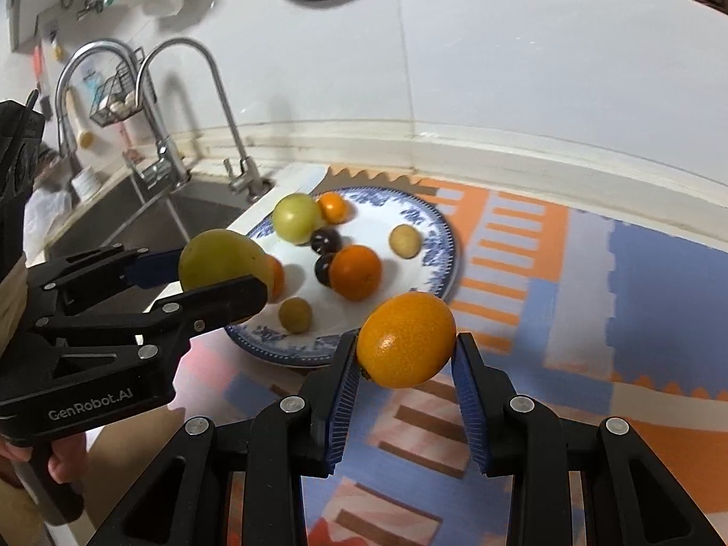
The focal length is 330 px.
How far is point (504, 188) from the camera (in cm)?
35.7
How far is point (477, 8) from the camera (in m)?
0.250
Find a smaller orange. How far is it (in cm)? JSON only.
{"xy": [354, 268], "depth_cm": 23.7}
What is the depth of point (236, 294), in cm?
13.2
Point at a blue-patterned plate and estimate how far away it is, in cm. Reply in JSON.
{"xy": [378, 208], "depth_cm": 33.5}
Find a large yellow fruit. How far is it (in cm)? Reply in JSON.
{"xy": [405, 340], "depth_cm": 10.2}
